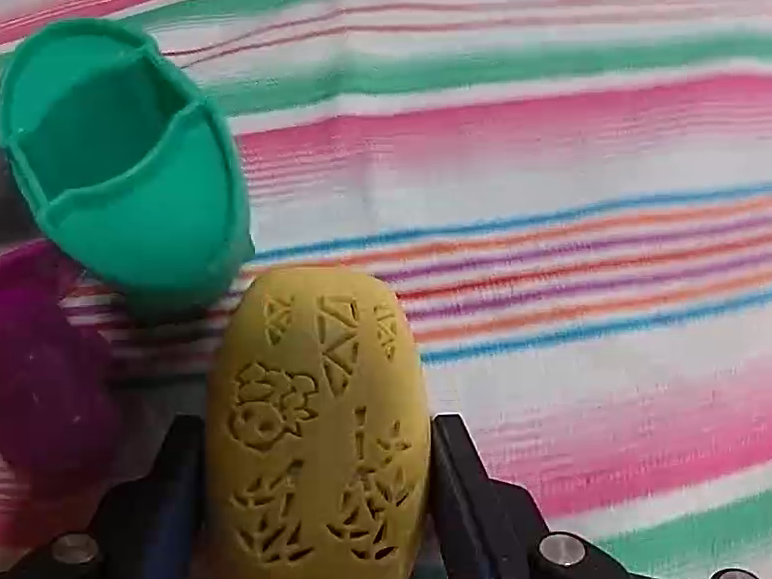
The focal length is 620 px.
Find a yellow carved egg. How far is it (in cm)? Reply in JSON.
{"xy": [320, 471], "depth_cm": 9.8}
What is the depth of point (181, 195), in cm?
9.5
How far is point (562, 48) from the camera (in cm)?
16.4
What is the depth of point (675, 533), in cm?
10.3
